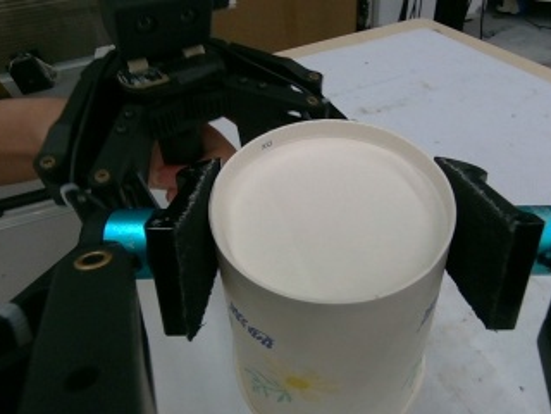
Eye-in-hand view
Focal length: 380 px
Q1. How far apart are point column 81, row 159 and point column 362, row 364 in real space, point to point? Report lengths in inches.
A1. Straight line: 5in.

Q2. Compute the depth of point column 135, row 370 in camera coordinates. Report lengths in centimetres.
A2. It's roughly 5cm from the lens.

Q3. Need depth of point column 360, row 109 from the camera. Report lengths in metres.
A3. 0.43m.

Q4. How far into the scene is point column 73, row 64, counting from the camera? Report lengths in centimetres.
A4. Looks like 212cm.

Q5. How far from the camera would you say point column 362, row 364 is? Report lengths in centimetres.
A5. It's about 8cm away.

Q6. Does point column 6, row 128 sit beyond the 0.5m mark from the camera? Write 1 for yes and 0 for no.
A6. 0

